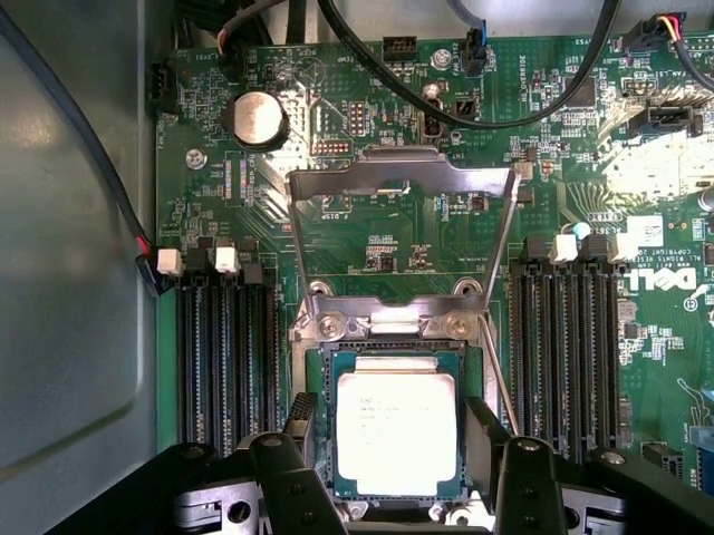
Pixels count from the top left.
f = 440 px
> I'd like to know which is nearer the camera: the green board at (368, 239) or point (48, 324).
point (48, 324)
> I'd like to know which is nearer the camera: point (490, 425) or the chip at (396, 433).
point (490, 425)
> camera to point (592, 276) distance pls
about 6.2 inches
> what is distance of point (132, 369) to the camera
about 6.1 inches
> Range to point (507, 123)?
about 5.8 inches
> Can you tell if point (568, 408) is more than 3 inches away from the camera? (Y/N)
Y
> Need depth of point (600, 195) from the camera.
about 6.4 inches
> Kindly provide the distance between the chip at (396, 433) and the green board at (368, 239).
about 2.8 inches
